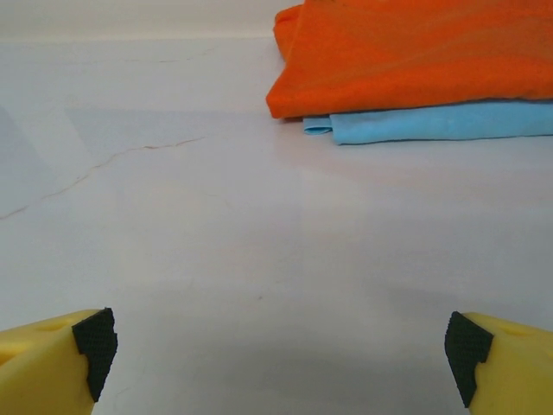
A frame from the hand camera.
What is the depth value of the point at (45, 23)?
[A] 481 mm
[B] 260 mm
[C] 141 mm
A
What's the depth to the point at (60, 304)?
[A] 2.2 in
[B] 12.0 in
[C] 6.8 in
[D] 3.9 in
C
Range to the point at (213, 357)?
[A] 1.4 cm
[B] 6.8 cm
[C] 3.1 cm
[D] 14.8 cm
D
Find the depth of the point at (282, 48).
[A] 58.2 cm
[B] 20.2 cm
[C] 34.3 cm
C
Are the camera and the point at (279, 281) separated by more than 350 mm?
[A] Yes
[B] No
B
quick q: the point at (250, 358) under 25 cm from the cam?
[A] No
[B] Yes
B
